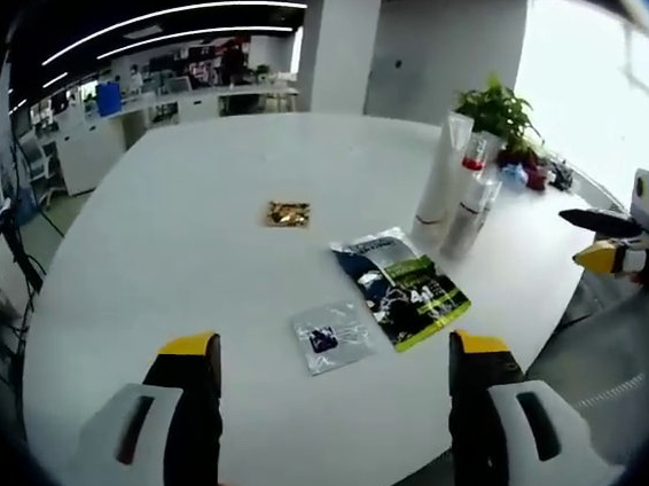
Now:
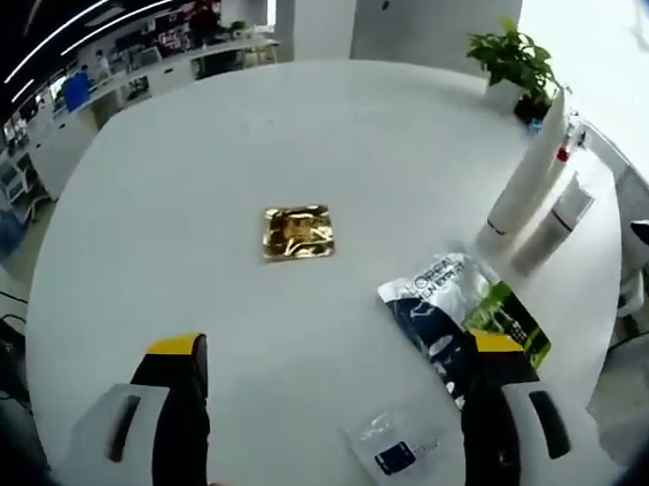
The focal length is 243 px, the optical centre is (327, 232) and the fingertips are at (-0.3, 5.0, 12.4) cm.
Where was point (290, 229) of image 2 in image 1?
[283, 212]
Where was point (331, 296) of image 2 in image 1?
[300, 245]
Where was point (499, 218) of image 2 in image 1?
[422, 211]
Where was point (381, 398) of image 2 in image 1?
[318, 301]
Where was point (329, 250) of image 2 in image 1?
[305, 225]
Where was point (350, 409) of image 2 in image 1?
[296, 305]
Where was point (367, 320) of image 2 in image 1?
[319, 258]
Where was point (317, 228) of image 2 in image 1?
[300, 214]
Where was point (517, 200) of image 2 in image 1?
[431, 196]
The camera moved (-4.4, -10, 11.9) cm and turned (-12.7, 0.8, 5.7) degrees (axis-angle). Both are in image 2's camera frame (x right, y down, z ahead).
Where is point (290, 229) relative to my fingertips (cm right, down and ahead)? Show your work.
Match in image 1: (283, 212)
Lens distortion: small
Corrected for the turn = (283, 212) rotated by (12.7, -0.8, -5.7) degrees = (273, 161)
Shift in y = 161 - 229 = -68 px
Pixels from centre = 161 - 232 = -71 px
Depth = (focal length * move down - pixels from centre * move ahead) / shift = (243 * (-10) - (-71) * 11.9) / (-68) = (-2430 - (-844.9)) / (-68) = -1585.1 / (-68) = 23.3 cm
Right of the camera = (x - centre x) * depth / focal length = (290 - 327) * 23.3 / 243 = -3.5 cm
Down from the camera = (y - centre y) * depth / focal length = (229 - 232) * 23.3 / 243 = -0.3 cm
From the fingertips = (right, down, depth) - fingertips = (-3.5, -0.3, 23.3) - (-0.3, 5.0, 12.4) = (-3.2, -5.3, 10.9) cm
If I closed now, would that point be between the fingertips? no
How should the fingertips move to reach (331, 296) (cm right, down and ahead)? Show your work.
Match in image 1: (300, 245)
Lens distortion: small
Corrected for the turn = (300, 245) rotated by (12.7, -0.8, -5.7) degrees = (295, 194)
Shift in y = 194 - 296 = -102 px
Pixels from centre = 194 - 232 = -38 px
Depth = (focal length * move down - pixels from centre * move ahead) / shift = (243 * (-10) - (-38) * 11.9) / (-102) = (-2430 - (-452.2)) / (-102) = -1977.8 / (-102) = 19.4 cm
Right of the camera = (x - centre x) * depth / focal length = (331 - 327) * 19.4 / 243 = 0.3 cm
Down from the camera = (y - centre y) * depth / focal length = (296 - 232) * 19.4 / 243 = 5.1 cm
From the fingertips = (right, down, depth) - fingertips = (0.3, 5.1, 19.4) - (-0.3, 5.0, 12.4) = (0.6, 0.1, 7.0) cm
If I closed now, would that point be between the fingertips? no
